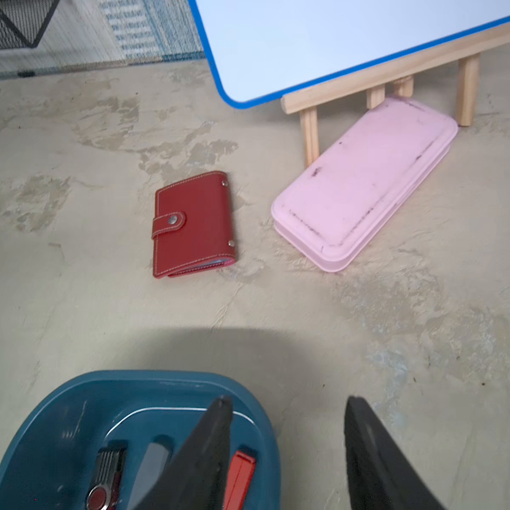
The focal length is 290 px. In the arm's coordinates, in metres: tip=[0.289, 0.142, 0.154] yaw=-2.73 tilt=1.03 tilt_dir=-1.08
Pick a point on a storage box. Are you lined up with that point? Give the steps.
Storage box: pixel (339, 202)
Where the gripper would land if it went straight down: (311, 433)
Gap right in the picture ~ 0.034 m
Gap up in the picture ~ 0.170 m
Picture right, in the arm's axes = (cos(yaw), sin(yaw)) = (cos(-2.73), sin(-2.73)) = (-0.916, -0.400)
Picture up, in the arm's axes = (-sin(yaw), cos(yaw)) = (0.400, -0.916)
Move = gap right * picture right + gap up * picture up = 0.034 * (-0.916, -0.400) + 0.170 * (0.400, -0.916) = (0.037, -0.169) m
Target = tip + move = (0.289, 0.142) + (0.037, -0.169) = (0.326, -0.027) m
Distance to move = sqrt(0.037**2 + (-0.169)**2) = 0.173 m
Lined up (within 0.02 m)? 0.173 >= 0.02, so no
